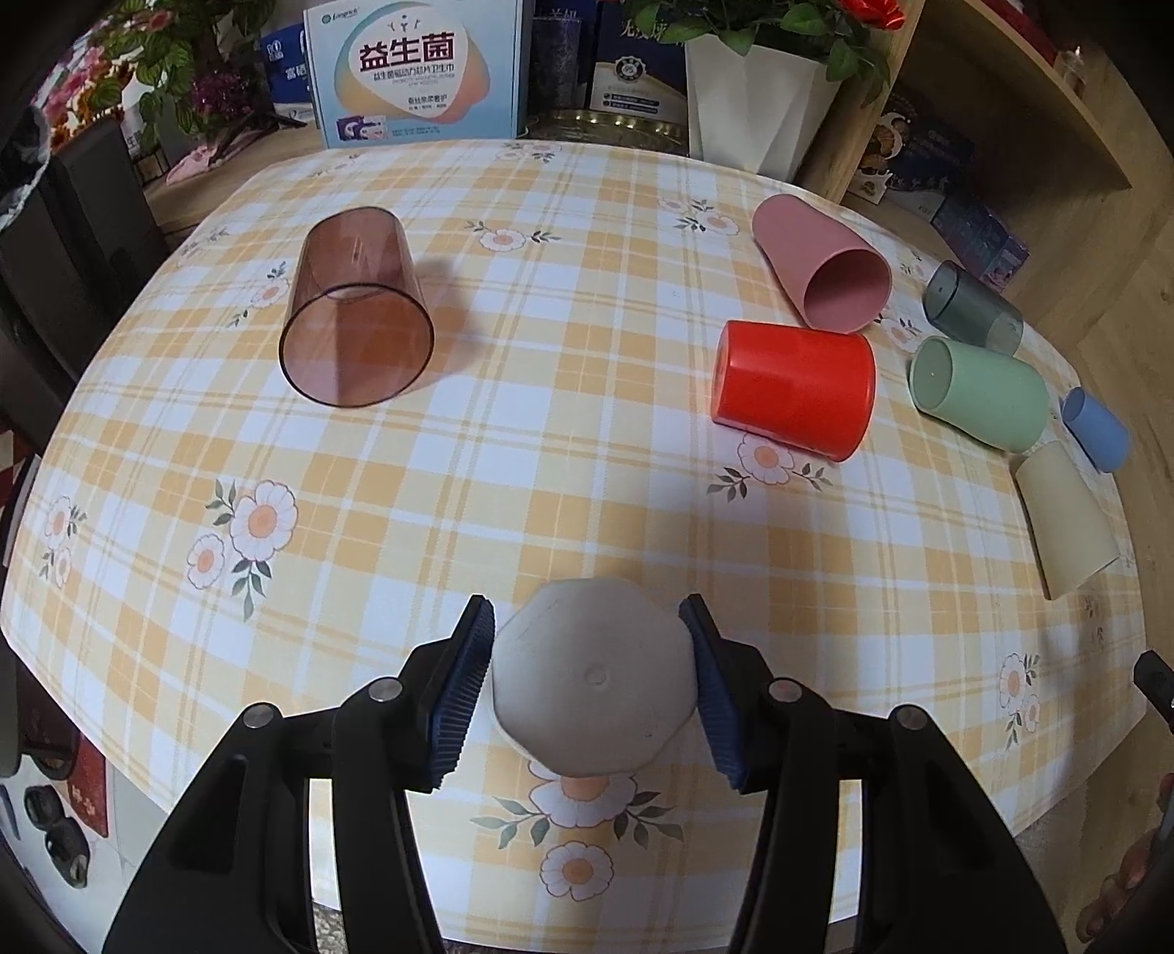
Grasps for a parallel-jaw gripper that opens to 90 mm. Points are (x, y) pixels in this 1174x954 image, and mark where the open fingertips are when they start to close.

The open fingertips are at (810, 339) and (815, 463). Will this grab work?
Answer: Yes

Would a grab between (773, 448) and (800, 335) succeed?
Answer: Yes

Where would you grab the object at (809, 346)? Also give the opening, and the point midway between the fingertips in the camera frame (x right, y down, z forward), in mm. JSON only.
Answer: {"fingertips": [[701, 346], [865, 447]], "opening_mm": 90, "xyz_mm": [92, -41, 186]}

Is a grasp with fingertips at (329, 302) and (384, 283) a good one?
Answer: No

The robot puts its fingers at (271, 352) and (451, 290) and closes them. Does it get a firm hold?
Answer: Yes

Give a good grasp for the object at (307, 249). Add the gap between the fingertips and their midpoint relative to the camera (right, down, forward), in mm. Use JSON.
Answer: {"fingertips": [[282, 318], [434, 270]], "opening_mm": 82, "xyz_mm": [-112, -96, 187]}

